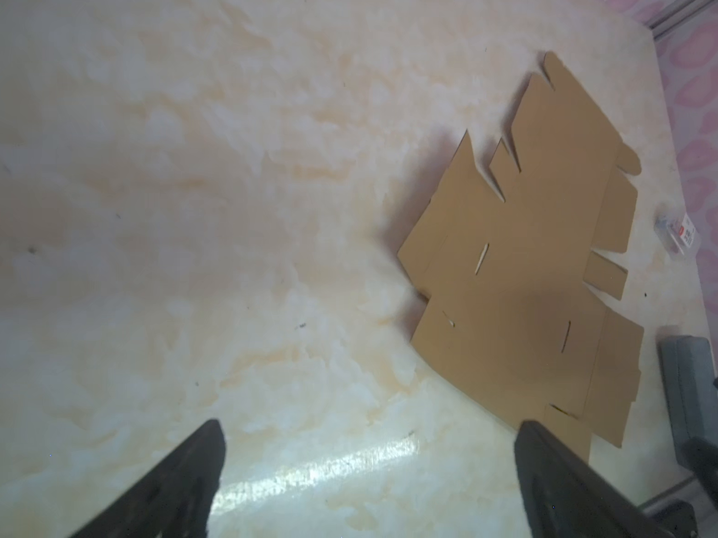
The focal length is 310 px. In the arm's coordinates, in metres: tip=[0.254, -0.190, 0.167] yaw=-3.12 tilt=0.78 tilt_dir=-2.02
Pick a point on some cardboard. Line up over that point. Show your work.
Cardboard: at (519, 336)
Where the gripper would land: (280, 376)
Error right in the image ~ 0.251 m
Error up in the image ~ 0.026 m
Image right, in the arm's axes = (cos(yaw), sin(yaw)) = (cos(-3.12), sin(-3.12)) = (-1.000, -0.022)
Image up, in the arm's axes = (-sin(yaw), cos(yaw)) = (0.022, -1.000)
Move = error right * image right + error up * image up = 0.251 * (-1.000, -0.022) + 0.026 * (0.022, -1.000) = (-0.250, -0.032) m
Goal = tip + move = (0.254, -0.190) + (-0.250, -0.032) = (0.004, -0.222) m
Length of the move = sqrt((-0.250)**2 + (-0.032)**2) = 0.252 m
Already lined up (within 0.02 m)? 0.252 >= 0.02, so no
